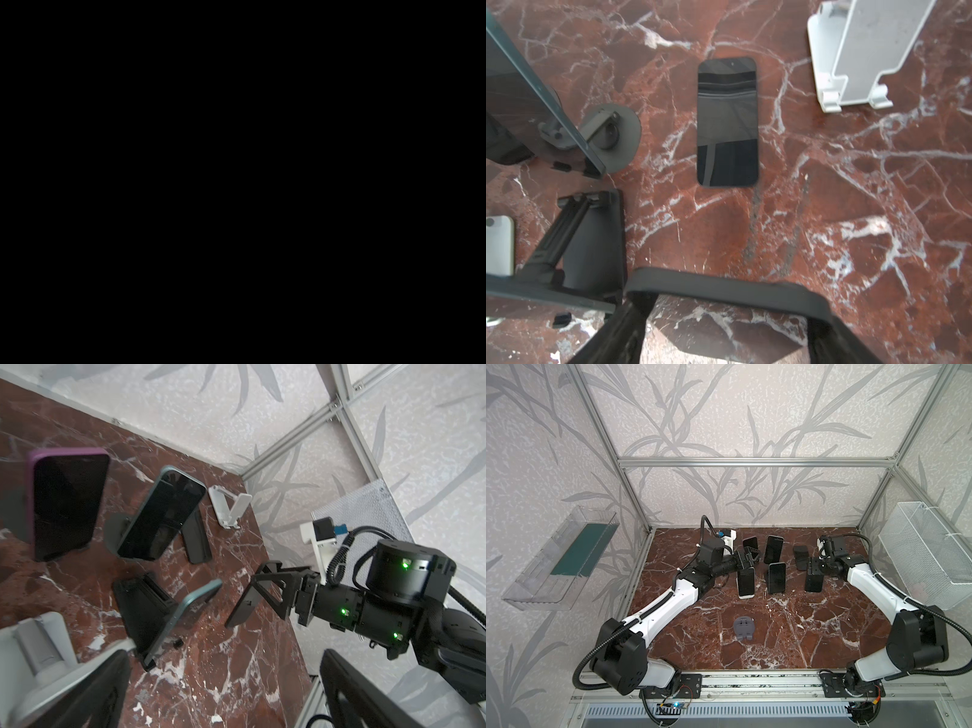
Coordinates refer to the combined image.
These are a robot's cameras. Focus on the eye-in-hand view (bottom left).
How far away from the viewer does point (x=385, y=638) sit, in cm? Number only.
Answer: 27.0
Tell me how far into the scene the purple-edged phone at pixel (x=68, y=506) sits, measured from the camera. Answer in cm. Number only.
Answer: 20.3
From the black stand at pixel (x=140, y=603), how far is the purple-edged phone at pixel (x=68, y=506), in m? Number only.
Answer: 0.167
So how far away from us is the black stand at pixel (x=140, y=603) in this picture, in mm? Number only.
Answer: 310
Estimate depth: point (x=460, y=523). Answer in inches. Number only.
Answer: 21.0
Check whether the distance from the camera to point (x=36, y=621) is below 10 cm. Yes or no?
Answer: No.
